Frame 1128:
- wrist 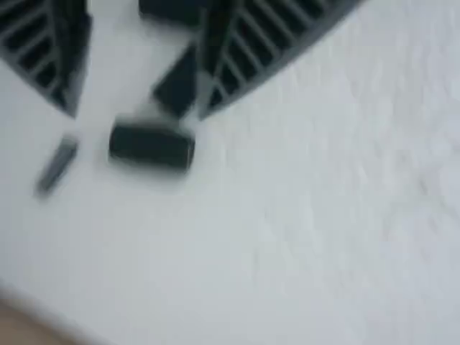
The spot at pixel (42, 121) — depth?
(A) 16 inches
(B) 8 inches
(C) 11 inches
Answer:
C
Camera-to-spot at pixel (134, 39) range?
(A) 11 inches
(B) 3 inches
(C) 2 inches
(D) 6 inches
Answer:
A
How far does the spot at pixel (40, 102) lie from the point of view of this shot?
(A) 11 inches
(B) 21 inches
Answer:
A
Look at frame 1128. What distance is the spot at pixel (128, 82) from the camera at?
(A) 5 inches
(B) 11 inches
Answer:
B
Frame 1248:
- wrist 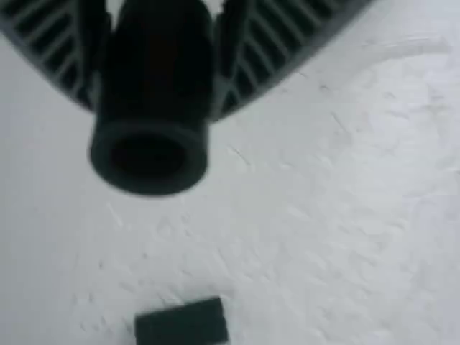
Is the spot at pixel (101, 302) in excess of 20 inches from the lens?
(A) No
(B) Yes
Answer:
A
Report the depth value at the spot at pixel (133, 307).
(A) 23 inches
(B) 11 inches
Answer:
B
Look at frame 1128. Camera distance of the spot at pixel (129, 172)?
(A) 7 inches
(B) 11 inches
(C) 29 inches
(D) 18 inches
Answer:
B
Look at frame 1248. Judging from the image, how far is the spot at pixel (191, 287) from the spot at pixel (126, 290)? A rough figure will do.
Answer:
2 inches
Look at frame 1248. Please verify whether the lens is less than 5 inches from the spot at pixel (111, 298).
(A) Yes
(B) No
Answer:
B
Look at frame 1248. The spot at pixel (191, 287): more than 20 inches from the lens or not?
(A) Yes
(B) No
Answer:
B
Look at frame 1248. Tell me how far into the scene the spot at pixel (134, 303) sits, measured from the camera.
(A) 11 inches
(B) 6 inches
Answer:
A
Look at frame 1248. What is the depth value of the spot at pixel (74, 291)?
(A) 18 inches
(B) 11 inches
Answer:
B
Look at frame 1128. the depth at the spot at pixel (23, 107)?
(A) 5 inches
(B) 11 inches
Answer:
B
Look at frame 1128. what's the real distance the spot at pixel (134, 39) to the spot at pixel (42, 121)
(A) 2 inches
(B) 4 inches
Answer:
B
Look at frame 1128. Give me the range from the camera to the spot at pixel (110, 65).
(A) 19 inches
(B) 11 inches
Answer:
B
